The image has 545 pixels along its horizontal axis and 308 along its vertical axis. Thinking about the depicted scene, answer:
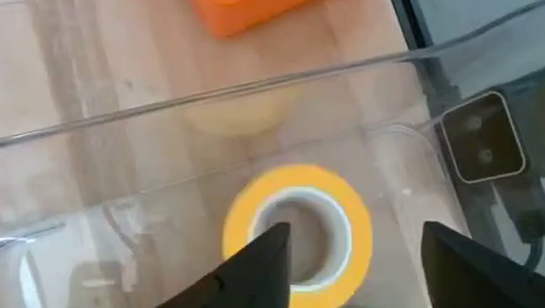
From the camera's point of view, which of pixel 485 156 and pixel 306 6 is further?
pixel 306 6

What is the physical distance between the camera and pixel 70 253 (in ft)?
0.56

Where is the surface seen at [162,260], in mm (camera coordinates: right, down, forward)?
(-47, 47, 178)

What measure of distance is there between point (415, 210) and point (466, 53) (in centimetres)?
9.8

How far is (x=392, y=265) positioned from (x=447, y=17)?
0.511 feet

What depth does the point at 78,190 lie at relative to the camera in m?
0.18

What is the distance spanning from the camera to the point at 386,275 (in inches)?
7.81

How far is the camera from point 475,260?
7.5 centimetres

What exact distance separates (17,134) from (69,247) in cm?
5.1

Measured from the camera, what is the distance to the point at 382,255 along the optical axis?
0.20m

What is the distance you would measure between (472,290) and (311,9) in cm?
18.3

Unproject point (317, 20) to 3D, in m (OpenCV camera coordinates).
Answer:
(0.026, -0.074, 0.220)

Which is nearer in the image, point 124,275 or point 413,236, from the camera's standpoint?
point 124,275

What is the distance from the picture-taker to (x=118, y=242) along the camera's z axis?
17.6cm

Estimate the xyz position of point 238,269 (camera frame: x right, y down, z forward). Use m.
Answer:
(-0.006, 0.022, 0.077)

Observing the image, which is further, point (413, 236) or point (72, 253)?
point (413, 236)

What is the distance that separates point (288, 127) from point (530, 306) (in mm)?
154

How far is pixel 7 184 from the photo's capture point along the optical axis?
171mm

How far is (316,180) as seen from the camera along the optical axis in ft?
0.60

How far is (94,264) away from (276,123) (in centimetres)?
10.2

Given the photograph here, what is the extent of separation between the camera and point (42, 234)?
6.71 inches

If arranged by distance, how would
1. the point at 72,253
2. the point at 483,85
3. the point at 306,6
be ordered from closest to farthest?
1. the point at 72,253
2. the point at 483,85
3. the point at 306,6

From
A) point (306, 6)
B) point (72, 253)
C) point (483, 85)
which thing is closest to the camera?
point (72, 253)
